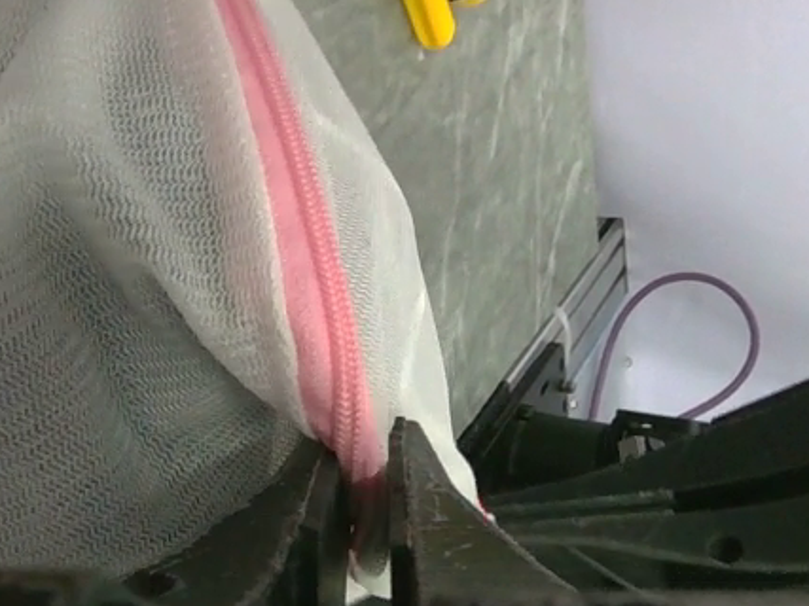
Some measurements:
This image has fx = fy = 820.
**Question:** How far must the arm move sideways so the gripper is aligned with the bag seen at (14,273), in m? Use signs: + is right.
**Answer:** -0.048

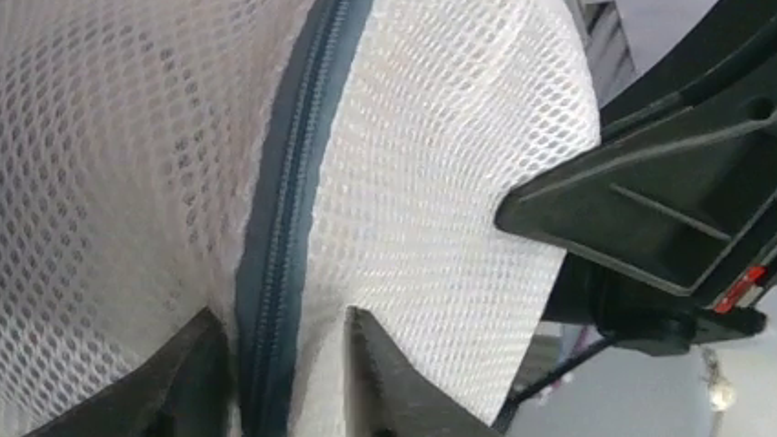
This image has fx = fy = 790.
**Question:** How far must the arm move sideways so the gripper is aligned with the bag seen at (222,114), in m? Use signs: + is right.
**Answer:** -0.011

